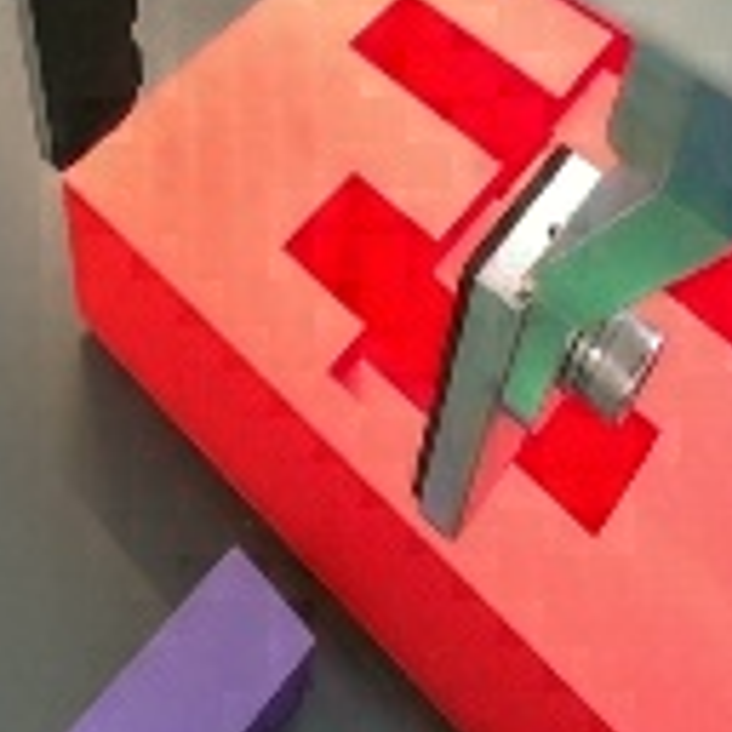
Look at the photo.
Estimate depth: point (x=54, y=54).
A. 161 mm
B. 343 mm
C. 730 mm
A
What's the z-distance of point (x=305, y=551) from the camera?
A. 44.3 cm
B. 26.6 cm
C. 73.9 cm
B
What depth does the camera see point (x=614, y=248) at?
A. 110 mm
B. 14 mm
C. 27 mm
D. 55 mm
A
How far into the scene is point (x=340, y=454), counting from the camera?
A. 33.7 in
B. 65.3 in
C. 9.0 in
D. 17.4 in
C
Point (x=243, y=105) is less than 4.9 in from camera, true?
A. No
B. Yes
A
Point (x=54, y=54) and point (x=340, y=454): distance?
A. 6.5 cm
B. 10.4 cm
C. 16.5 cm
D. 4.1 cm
B
